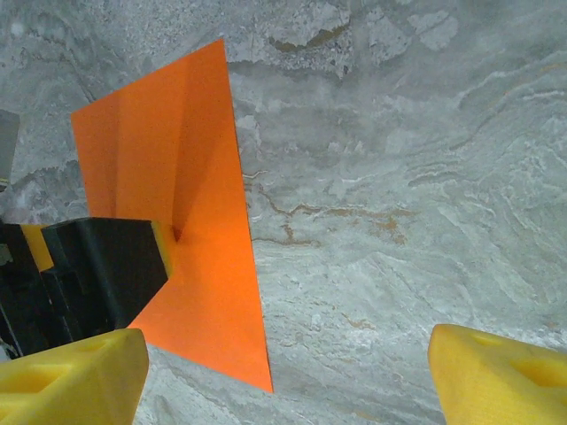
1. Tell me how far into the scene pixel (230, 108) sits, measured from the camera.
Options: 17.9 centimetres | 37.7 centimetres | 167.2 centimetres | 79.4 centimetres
17.9 centimetres
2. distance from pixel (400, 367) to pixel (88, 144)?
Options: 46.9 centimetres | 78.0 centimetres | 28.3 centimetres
28.3 centimetres
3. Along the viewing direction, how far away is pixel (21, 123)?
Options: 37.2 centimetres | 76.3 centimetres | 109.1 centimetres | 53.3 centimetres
37.2 centimetres
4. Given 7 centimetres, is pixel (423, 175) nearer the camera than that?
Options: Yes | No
No
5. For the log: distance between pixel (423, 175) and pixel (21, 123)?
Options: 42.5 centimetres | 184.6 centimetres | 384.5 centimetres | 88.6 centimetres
42.5 centimetres
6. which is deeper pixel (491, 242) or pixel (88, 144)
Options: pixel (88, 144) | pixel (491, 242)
pixel (88, 144)
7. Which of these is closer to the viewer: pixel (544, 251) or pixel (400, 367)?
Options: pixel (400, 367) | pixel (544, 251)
pixel (544, 251)
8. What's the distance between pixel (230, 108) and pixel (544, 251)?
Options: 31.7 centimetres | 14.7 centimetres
14.7 centimetres
